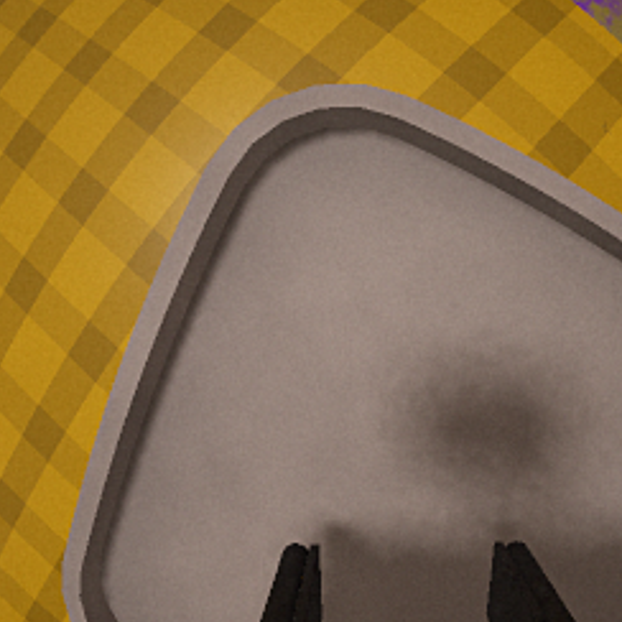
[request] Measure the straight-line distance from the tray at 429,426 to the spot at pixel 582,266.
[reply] ~6.5cm
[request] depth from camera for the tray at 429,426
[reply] ~13.9cm
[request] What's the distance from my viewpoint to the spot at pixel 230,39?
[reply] ~14.9cm
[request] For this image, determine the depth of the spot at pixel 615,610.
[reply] ~13.1cm
